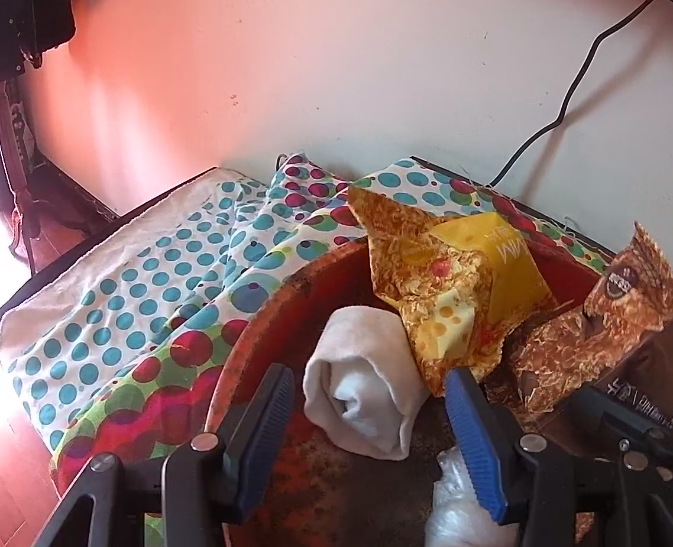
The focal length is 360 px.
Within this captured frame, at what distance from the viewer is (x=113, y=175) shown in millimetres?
957

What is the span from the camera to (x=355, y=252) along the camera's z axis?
21.3 centimetres

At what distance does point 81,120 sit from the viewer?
93.1 centimetres

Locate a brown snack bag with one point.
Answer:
[663, 339]

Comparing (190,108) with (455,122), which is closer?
(455,122)

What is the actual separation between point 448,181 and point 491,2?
221 millimetres

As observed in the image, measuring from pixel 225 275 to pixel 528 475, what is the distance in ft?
1.134

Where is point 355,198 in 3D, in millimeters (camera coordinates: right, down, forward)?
(11, -43, 207)

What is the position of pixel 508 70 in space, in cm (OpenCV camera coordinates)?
(18.7, -22.8, 32.6)

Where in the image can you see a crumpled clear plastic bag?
(462, 534)

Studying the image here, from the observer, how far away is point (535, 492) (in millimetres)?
54

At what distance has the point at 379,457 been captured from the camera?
0.158 meters

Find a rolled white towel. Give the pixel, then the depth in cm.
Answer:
[357,398], 13.8 cm

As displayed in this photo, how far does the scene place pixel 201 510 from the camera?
0.180ft

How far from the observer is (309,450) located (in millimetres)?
160

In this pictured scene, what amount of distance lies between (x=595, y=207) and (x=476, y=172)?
15.7cm

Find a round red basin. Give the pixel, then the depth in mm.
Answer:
(268, 304), 176 mm

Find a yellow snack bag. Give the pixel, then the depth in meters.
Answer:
[445,292], 0.165 meters

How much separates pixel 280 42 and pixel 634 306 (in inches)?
20.97

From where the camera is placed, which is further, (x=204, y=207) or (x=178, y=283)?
(x=204, y=207)

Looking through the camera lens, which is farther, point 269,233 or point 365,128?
point 365,128

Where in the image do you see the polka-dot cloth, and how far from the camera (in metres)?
(168, 292), 0.411 metres

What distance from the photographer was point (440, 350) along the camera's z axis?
5.93 inches
